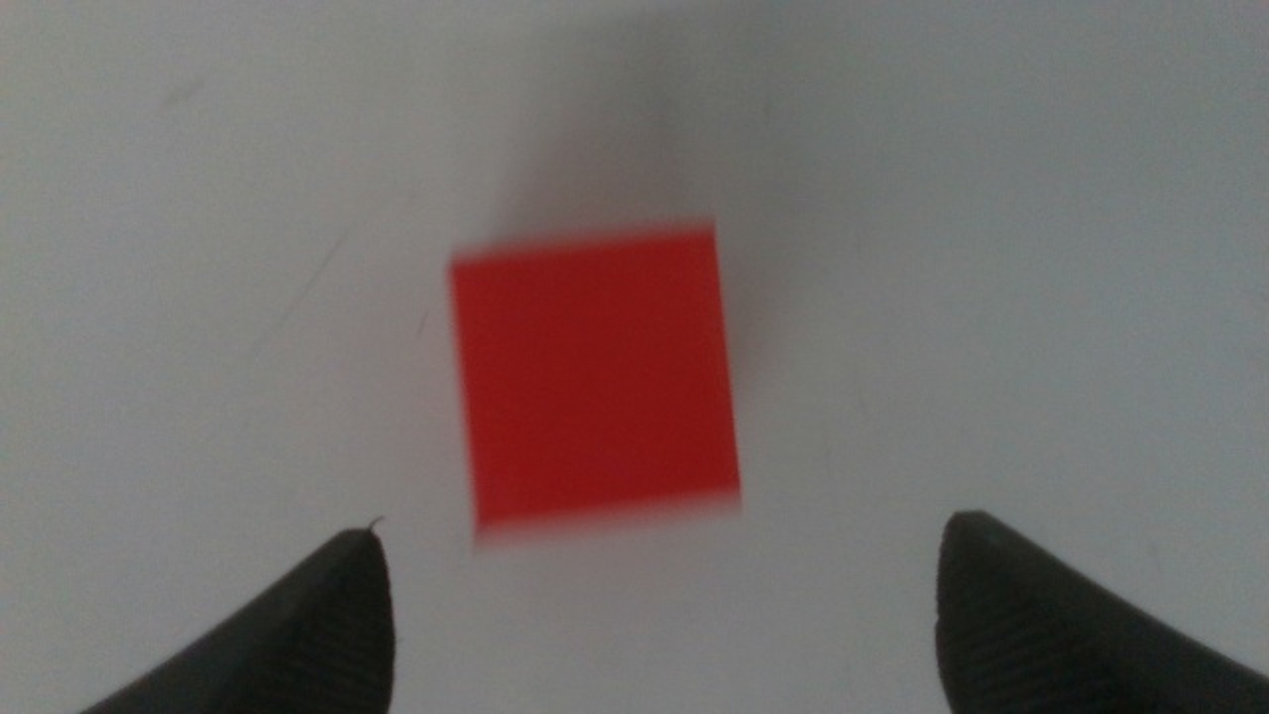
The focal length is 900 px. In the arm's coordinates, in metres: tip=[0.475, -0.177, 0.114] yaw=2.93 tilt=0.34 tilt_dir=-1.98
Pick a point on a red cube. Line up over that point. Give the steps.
Red cube: pixel (591, 377)
Spot straight below the gripper: (647, 505)
Error right in the picture ≈ -0.009 m
Error up in the picture ≈ 0.025 m
Picture right, in the arm's axes = (cos(yaw), sin(yaw)) = (cos(2.93), sin(2.93)) = (-0.978, 0.210)
Picture up, in the arm's axes = (-sin(yaw), cos(yaw)) = (-0.210, -0.978)
Move = error right × picture right + error up × picture up = -0.009 × (-0.978, 0.210) + 0.025 × (-0.210, -0.978) = (0.004, -0.026) m
Goal = tip + move = (0.475, -0.177) + (0.004, -0.026) = (0.479, -0.203) m
Length of the move = √(0.004² + (-0.026)²) = 0.026 m
Lined up already (within 0.02 m)? 0.026 ≥ 0.02, so no
